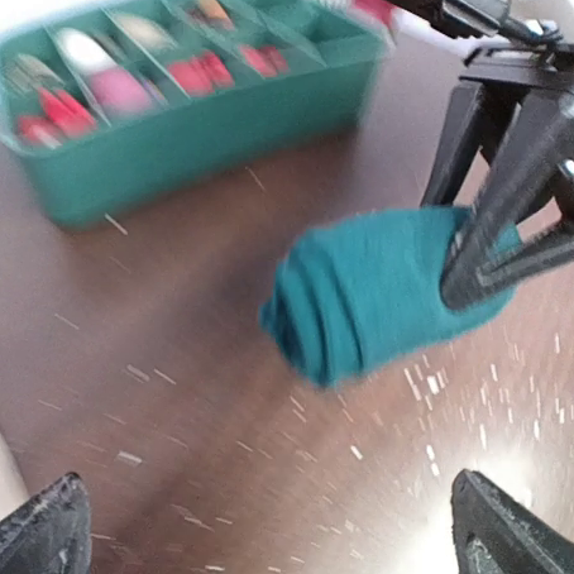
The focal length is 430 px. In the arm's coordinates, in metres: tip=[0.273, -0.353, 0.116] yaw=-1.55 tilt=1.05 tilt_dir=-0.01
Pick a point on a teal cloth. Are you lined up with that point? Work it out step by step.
Teal cloth: at (354, 304)
Spot straight below the gripper: (260, 524)
Gap right in the image ~ 0.024 m
Gap up in the image ~ 0.055 m
Image right, in the arm's axes = (cos(yaw), sin(yaw)) = (cos(-1.55), sin(-1.55)) = (0.021, -1.000)
Image up, in the arm's axes = (-sin(yaw), cos(yaw)) = (1.000, 0.021)
Move = gap right * image right + gap up * image up = 0.024 * (0.021, -1.000) + 0.055 * (1.000, 0.021) = (0.056, -0.023) m
Goal = tip + move = (0.273, -0.353) + (0.056, -0.023) = (0.329, -0.376) m
Distance to move = sqrt(0.056**2 + (-0.023)**2) = 0.061 m
Lined up (within 0.02 m)? 0.061 >= 0.02, so no
